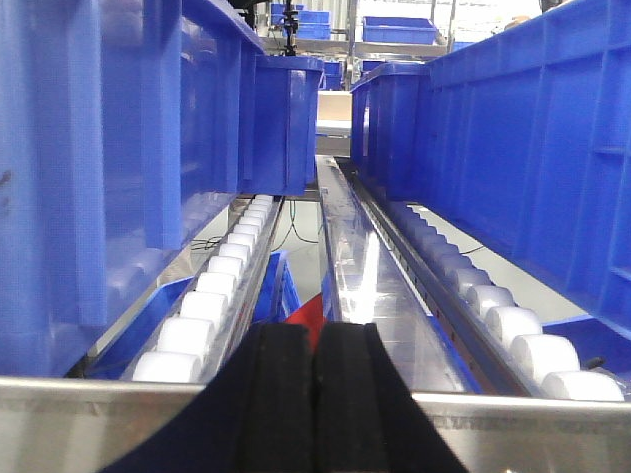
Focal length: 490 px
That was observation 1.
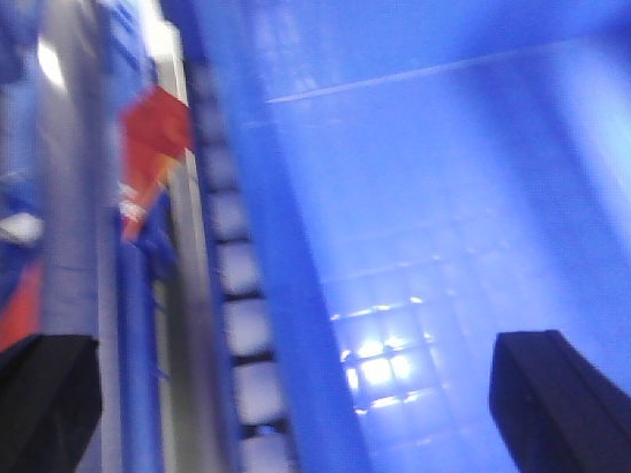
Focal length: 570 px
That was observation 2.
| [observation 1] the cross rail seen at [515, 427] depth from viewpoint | 166 millimetres |
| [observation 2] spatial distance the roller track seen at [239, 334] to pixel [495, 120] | 217 millimetres |
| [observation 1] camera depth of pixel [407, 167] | 610 millimetres |
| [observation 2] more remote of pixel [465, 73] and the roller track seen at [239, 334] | pixel [465, 73] |
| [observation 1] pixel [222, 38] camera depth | 438 millimetres |
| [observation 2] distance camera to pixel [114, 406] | 309 millimetres |
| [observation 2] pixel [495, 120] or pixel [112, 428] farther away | pixel [495, 120] |
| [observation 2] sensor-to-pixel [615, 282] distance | 346 millimetres |
